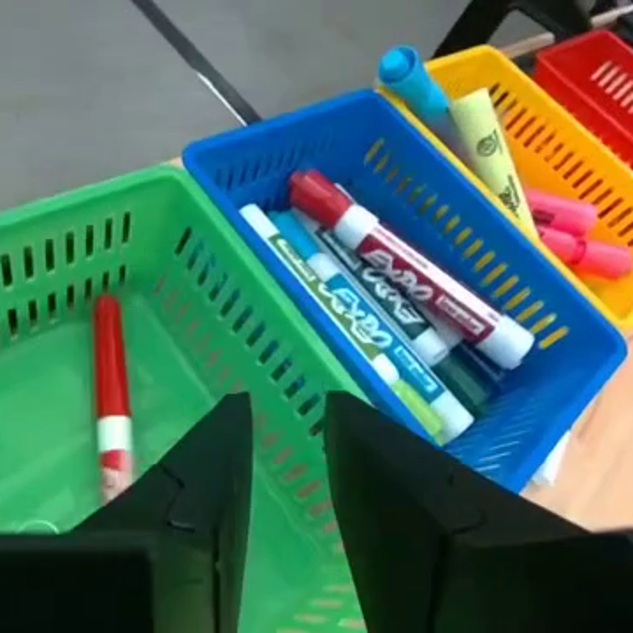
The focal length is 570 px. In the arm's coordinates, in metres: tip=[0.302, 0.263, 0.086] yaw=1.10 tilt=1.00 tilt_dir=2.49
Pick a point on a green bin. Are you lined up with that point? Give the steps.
Green bin: pixel (9, 334)
Where the gripper would land if lowered vertically: (195, 546)
Offset right in the picture ≈ -0.070 m
Offset up in the picture ≈ 0.060 m
Picture right, in the arm's axes = (cos(yaw), sin(yaw)) = (cos(1.10), sin(1.10)) = (0.454, 0.891)
Picture up, in the arm's axes = (-sin(yaw), cos(yaw)) = (-0.891, 0.454)
Move = offset right * picture right + offset up * picture up = -0.070 * (0.454, 0.891) + 0.060 * (-0.891, 0.454) = (-0.085, -0.035) m
New position = tip + move = (0.302, 0.263) + (-0.085, -0.035) = (0.217, 0.228) m
Distance to move = sqrt((-0.085)^2 + (-0.035)^2) = 0.092 m
Lined up (within 0.02 m)? 0.092 >= 0.02, so no
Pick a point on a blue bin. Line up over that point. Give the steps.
Blue bin: pixel (491, 234)
Where the gripper would land if lowered vertically: (195, 546)
Offset right in the picture ≈ 0.111 m
Offset up in the picture ≈ 0.121 m
Picture right, in the arm's axes = (cos(yaw), sin(yaw)) = (cos(1.10), sin(1.10)) = (0.454, 0.891)
Picture up, in the arm's axes = (-sin(yaw), cos(yaw)) = (-0.891, 0.454)
Move = offset right * picture right + offset up * picture up = 0.111 * (0.454, 0.891) + 0.121 * (-0.891, 0.454) = (-0.057, 0.154) m
New position = tip + move = (0.302, 0.263) + (-0.057, 0.154) = (0.245, 0.417) m
Distance to move = sqrt((-0.057)^2 + 0.154^2) = 0.164 m
Lined up before moving (within 0.02 m)? 0.164 >= 0.02, so no
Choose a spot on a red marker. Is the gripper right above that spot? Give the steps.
Red marker: pixel (111, 396)
Where the gripper would land if lowered vertically: (195, 546)
Offset right in the picture ≈ -0.033 m
Offset up in the picture ≈ 0.041 m
Picture right, in the arm's axes = (cos(yaw), sin(yaw)) = (cos(1.10), sin(1.10)) = (0.454, 0.891)
Picture up, in the arm's axes = (-sin(yaw), cos(yaw)) = (-0.891, 0.454)
Move = offset right * picture right + offset up * picture up = -0.033 * (0.454, 0.891) + 0.041 * (-0.891, 0.454) = (-0.052, -0.011) m
New position = tip + move = (0.302, 0.263) + (-0.052, -0.011) = (0.250, 0.252) m
Distance to move = sqrt((-0.052)^2 + (-0.011)^2) = 0.053 m
Lined up (within 0.02 m)? 0.053 >= 0.02, so no
